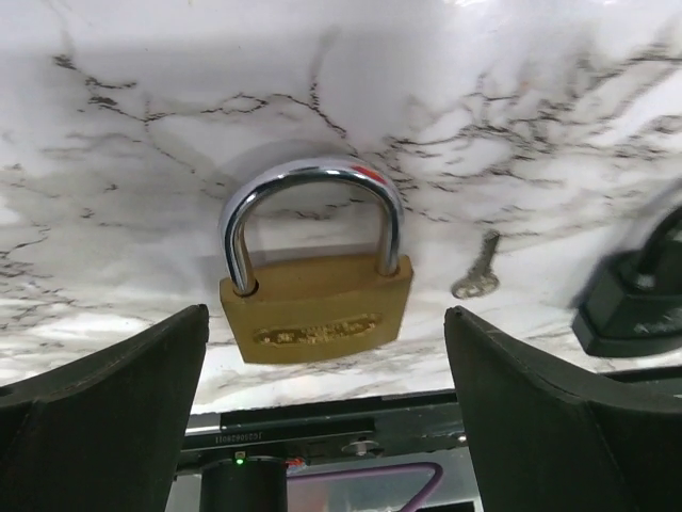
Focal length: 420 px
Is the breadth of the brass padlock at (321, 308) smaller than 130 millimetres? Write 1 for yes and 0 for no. 1
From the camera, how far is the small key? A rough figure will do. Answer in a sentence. The small key has a depth from the camera of 177 millimetres.
